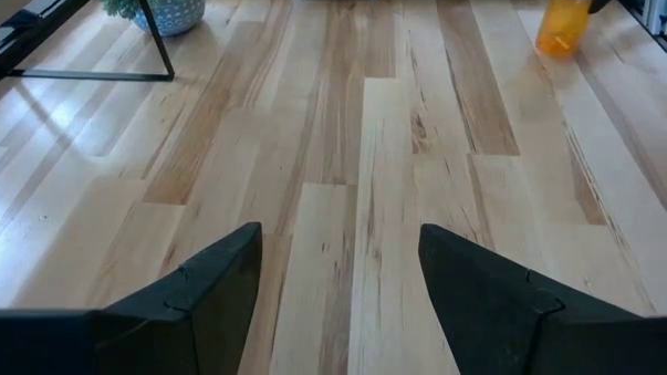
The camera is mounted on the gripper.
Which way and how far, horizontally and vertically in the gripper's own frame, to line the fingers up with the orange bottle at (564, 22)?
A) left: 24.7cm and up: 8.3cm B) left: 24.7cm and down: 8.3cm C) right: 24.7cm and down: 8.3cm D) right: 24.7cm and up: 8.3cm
D
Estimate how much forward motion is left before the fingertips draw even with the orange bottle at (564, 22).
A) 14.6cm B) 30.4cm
B
